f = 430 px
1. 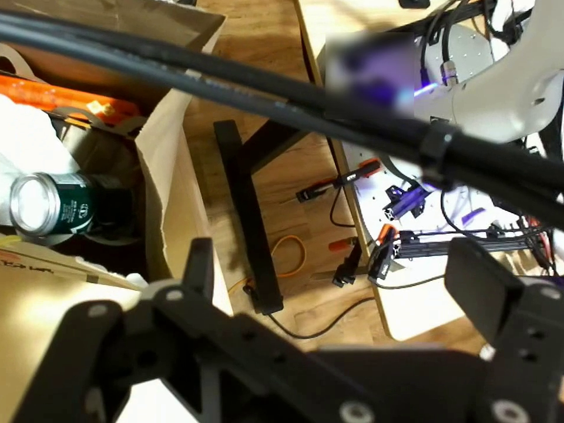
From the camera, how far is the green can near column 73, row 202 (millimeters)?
367 mm.
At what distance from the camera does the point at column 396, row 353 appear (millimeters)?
98 mm.
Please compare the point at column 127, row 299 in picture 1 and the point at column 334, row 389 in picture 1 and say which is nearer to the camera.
The point at column 334, row 389 in picture 1.
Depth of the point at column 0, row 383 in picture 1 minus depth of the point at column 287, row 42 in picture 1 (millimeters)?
-1201 mm.
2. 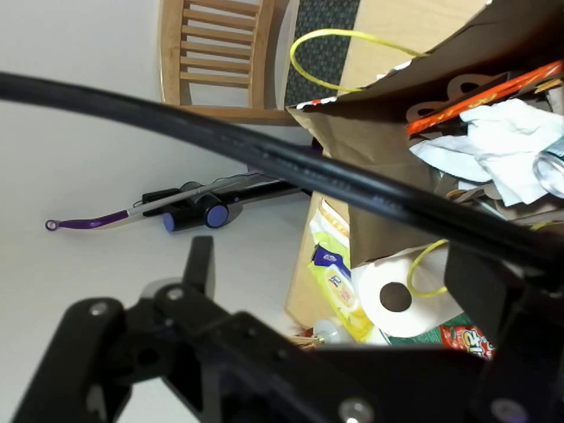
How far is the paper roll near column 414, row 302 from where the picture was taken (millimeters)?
523 mm.
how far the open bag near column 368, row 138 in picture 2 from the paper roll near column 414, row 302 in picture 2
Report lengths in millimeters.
203 mm.
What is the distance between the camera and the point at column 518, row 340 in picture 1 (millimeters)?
94 mm.
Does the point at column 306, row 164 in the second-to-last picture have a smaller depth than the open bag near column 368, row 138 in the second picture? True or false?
False.
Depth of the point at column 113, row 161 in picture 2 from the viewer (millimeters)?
1358 mm.
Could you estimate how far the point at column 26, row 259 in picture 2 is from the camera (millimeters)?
1163 mm.
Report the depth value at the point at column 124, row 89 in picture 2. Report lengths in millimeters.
1287 mm.
